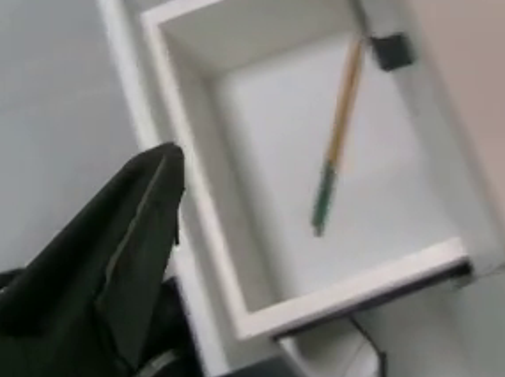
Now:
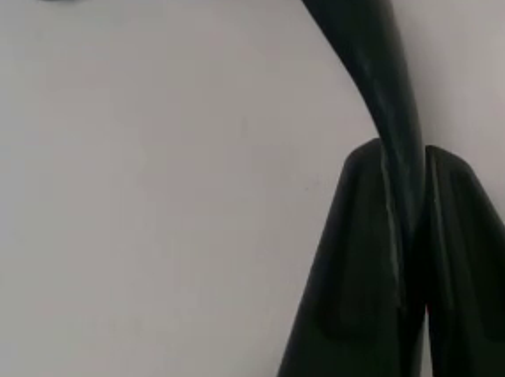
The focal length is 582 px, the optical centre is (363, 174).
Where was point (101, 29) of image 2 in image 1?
out of view
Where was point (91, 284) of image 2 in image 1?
out of view
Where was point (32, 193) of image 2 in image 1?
out of view
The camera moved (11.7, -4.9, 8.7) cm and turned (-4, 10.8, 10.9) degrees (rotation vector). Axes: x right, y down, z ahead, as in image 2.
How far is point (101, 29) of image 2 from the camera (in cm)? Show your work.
Match in image 1: out of view, so can't triangulate
Estimated depth ≈ 15.9 cm
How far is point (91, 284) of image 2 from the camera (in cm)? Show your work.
Match in image 1: out of view, so can't triangulate
Estimated depth ≈ 14.6 cm
